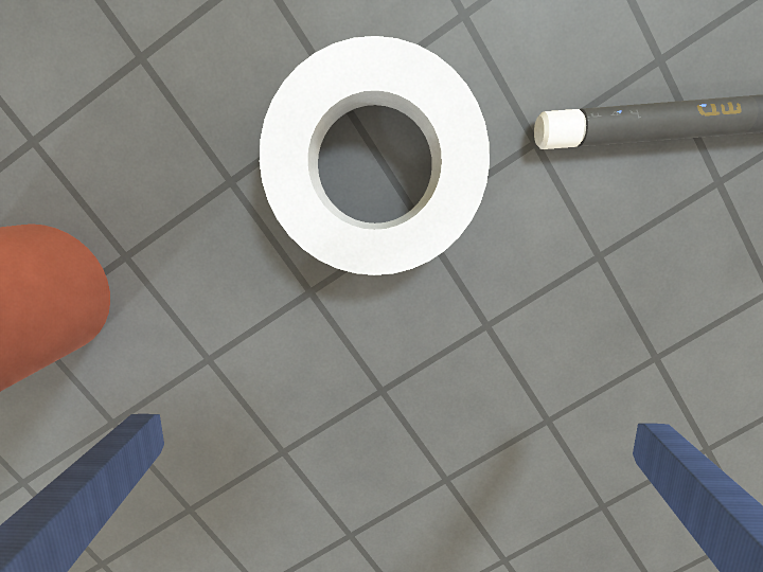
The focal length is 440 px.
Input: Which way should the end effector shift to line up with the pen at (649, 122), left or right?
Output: right
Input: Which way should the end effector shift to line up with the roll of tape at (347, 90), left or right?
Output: left
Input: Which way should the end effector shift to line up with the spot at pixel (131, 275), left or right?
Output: left
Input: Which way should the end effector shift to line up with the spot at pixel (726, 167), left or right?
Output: right
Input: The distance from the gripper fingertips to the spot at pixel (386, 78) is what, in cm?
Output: 8.1
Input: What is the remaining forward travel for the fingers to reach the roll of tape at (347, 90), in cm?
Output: 2.3
